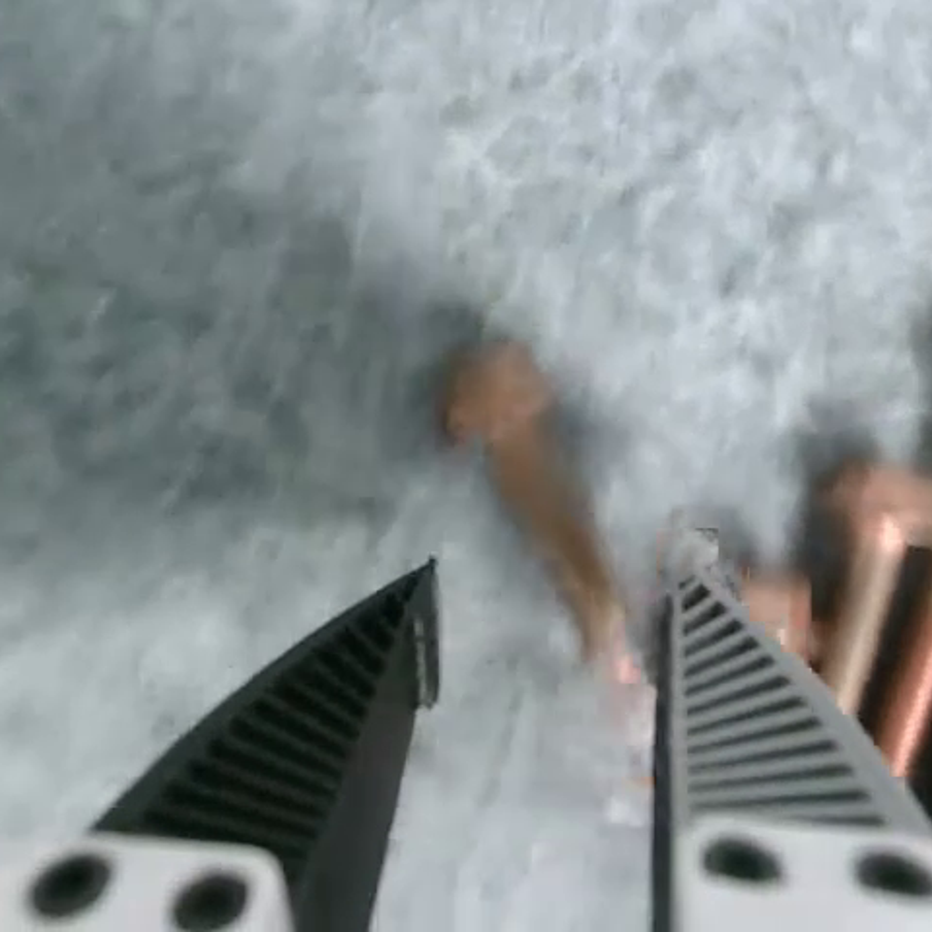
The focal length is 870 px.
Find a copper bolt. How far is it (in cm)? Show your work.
Location: (527, 488)
Edges: (469, 360), (624, 618)
Span in the image = sqrt((624 - 469)^2 + (618 - 360)^2) = 301 px
Physical span ≈ 4.8 cm
Distance = focal length * physical span / span in the image = 870 * 4.8 / 301 = 13.9 cm
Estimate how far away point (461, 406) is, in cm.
12.5
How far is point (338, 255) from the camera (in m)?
0.13
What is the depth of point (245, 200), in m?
0.13
